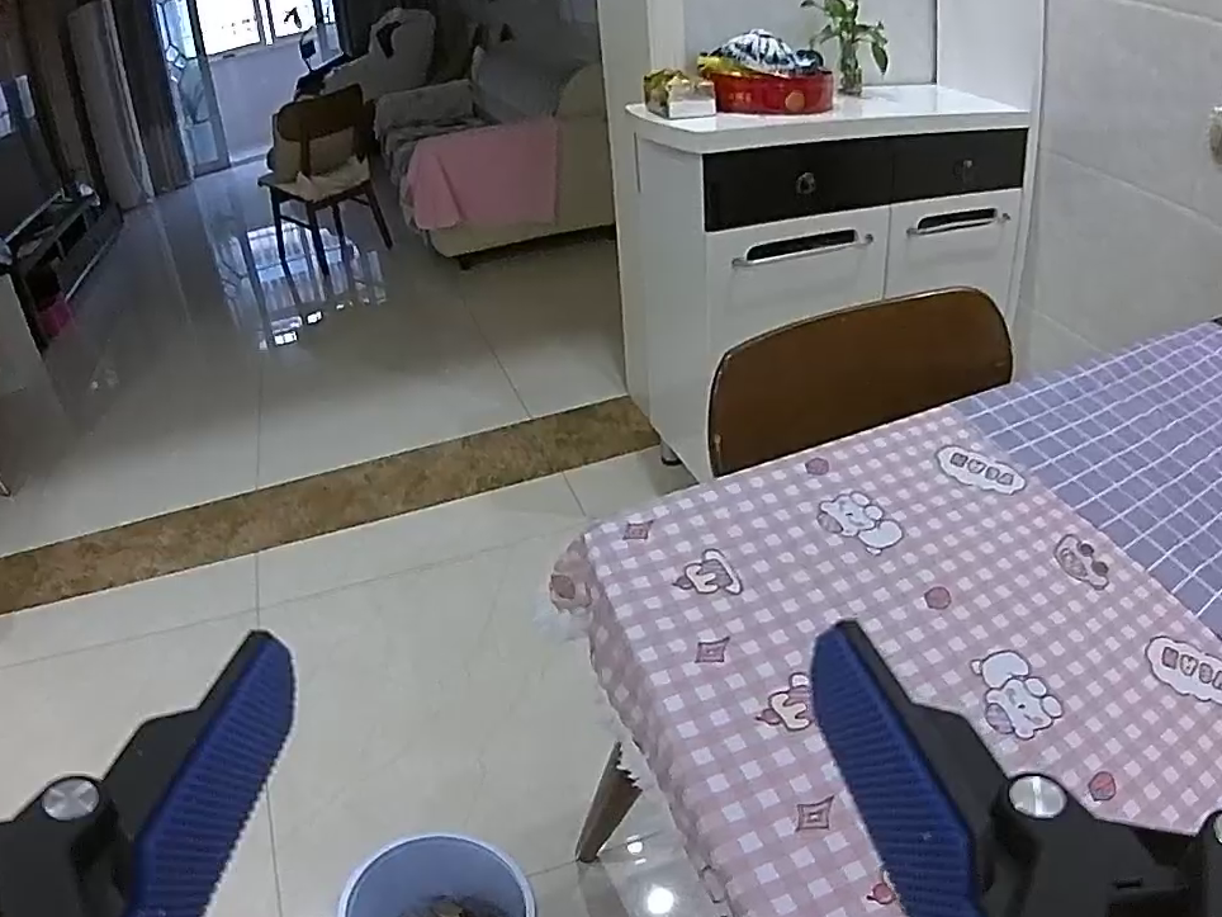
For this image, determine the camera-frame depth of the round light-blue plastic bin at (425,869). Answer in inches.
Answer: 36.7 inches
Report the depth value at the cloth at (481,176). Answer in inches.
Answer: 116.6 inches
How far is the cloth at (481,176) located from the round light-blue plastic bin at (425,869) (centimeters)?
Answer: 258.4 centimeters
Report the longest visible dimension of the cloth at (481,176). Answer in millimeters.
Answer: 630 millimeters
